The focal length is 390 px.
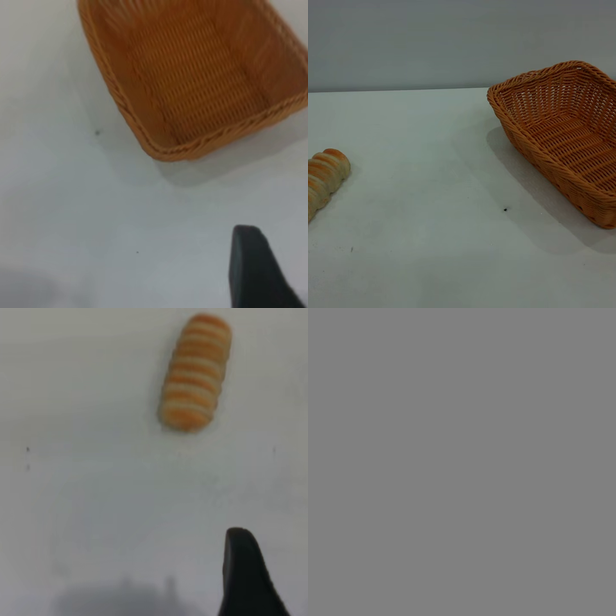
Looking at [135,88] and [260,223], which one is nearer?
[260,223]

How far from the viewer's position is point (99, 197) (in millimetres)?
479

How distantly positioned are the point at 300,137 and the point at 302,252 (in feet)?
0.43

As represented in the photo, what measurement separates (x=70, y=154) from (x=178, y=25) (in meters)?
0.23

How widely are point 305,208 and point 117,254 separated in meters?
0.21

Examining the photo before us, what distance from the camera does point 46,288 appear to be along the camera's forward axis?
449 mm

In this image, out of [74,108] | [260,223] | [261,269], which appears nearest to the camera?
[261,269]

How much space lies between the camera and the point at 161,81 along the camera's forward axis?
0.52 metres

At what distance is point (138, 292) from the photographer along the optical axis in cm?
42.8

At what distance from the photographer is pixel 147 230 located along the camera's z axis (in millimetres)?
452

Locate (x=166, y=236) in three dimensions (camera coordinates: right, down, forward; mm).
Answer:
(14, 94, 445)

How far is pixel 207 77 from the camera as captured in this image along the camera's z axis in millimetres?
506

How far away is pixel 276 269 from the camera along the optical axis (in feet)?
0.32

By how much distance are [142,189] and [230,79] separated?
0.588 feet

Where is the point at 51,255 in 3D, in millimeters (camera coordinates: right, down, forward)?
(-123, 121, 463)

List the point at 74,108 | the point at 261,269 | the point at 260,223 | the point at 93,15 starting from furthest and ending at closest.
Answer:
1. the point at 74,108
2. the point at 93,15
3. the point at 260,223
4. the point at 261,269

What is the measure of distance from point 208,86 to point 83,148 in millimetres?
179

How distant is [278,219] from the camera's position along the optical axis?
42.9cm

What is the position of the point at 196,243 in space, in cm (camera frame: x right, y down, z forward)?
(4.7, 10.0, 43.5)

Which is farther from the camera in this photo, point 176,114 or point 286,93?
point 176,114

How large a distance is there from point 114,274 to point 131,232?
51 mm

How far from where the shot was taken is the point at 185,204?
455mm

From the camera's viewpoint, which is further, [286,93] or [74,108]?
[74,108]
